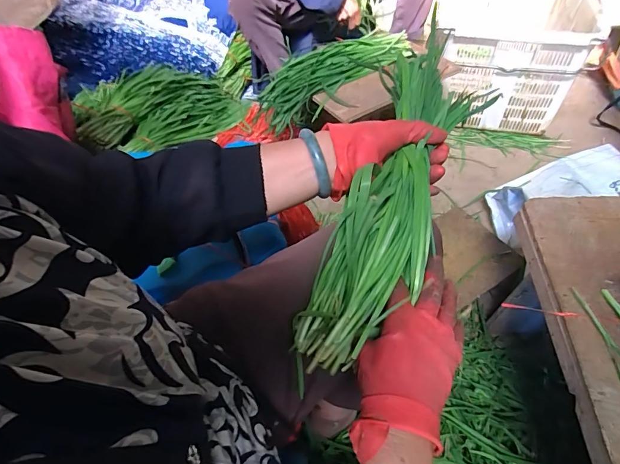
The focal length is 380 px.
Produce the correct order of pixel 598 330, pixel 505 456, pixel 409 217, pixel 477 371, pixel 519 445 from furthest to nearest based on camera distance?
1. pixel 477 371
2. pixel 519 445
3. pixel 505 456
4. pixel 598 330
5. pixel 409 217

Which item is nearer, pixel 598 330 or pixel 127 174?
pixel 127 174

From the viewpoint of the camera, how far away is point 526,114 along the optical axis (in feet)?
4.083

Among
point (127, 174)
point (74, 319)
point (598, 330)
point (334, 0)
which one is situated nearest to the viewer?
point (74, 319)

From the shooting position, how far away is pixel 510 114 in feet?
4.148

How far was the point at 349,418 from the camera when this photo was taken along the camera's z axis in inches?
24.24

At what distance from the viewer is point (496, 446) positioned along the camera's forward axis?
0.575 metres

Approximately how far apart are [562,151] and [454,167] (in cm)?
37.1

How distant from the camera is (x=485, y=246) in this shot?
865 millimetres

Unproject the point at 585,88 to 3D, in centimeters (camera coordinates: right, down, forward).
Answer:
(108.5, -55.8, 145.5)

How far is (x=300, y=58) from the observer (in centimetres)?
111.8

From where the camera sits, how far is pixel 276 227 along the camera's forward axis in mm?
724

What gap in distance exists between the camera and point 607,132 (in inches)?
50.85

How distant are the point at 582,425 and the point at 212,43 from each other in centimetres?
155.1

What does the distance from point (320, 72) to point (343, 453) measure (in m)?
0.912

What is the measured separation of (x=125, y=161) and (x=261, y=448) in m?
0.281

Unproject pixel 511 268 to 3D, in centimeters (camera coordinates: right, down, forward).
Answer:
(44.7, 8.2, 80.2)

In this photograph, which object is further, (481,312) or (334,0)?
(334,0)

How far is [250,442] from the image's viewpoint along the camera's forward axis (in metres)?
0.309

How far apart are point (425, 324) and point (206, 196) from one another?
9.34 inches

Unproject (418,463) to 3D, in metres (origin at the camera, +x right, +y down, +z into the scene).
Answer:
(0.081, 0.171, 0.263)

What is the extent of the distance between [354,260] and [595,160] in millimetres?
1235

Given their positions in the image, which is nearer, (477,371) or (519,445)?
(519,445)
